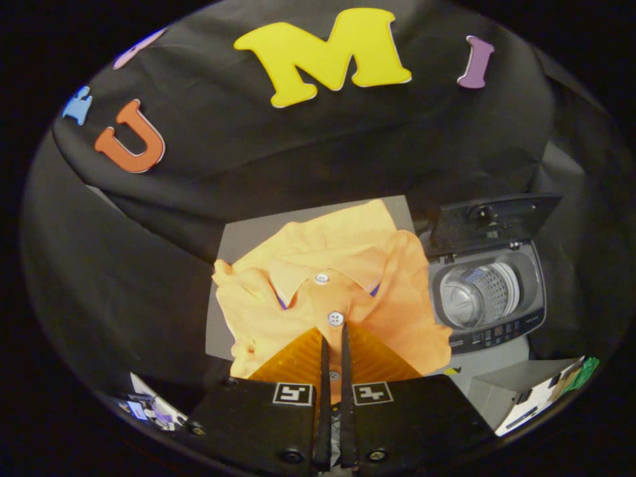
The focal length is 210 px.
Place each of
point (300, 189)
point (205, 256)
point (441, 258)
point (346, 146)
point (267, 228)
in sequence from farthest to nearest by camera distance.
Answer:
point (205, 256) → point (300, 189) → point (346, 146) → point (441, 258) → point (267, 228)

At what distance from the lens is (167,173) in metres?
0.586

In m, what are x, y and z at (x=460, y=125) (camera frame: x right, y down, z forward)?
(0.485, -0.463, 0.514)

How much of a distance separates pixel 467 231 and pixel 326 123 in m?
0.497

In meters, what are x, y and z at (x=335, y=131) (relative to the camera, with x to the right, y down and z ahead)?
(0.044, -0.359, 0.550)

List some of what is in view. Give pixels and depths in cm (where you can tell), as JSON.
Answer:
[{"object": "grey table", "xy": [239, 242], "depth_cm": 36.6}, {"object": "small grey washing machine", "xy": [491, 330]}, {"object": "orange polo shirt", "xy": [279, 311]}, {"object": "bare metal drum", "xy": [477, 295]}]

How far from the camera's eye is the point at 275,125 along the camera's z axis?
0.501 metres

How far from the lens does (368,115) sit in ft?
1.636

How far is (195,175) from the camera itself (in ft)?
2.069

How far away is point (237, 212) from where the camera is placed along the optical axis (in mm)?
891

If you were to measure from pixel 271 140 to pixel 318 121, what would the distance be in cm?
15.2

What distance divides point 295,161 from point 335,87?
314 millimetres

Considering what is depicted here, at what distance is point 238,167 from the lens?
25.37 inches

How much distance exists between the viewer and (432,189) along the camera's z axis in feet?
2.863

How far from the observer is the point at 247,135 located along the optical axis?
20.44 inches

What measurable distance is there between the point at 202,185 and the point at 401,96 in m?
0.741

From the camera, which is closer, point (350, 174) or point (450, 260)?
point (450, 260)

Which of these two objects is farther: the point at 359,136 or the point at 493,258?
the point at 359,136
